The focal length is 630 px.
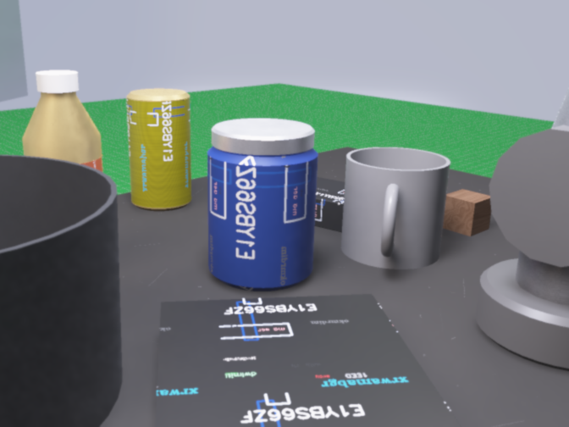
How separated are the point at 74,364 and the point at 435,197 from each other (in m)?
0.34

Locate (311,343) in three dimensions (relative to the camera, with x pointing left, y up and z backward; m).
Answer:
(-0.015, -0.076, -0.370)

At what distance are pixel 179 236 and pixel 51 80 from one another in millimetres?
199

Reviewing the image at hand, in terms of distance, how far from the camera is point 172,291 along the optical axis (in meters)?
0.49

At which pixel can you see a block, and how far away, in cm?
(467, 213), 62.1 cm

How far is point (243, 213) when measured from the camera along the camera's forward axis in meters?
0.47

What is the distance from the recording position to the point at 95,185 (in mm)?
378

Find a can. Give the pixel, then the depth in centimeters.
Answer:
(159, 148), 64.4 centimeters

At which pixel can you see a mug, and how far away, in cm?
(411, 212), 52.6 cm

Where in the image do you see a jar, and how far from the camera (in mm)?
[262,203], 462 mm

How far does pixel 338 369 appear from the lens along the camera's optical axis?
0.34m

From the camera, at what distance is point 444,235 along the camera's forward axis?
624 mm

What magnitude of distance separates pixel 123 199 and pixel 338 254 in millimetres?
273

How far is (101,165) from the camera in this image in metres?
0.49

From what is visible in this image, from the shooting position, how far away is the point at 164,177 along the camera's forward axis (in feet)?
2.15

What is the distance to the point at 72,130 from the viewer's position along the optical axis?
464 millimetres

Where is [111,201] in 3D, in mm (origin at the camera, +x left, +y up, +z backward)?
(88, 6, -319)

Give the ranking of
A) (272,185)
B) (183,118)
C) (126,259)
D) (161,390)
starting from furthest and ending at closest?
1. (183,118)
2. (126,259)
3. (272,185)
4. (161,390)

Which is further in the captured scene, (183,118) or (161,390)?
(183,118)

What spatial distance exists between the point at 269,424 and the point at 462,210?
0.39 metres

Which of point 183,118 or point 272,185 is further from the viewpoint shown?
point 183,118
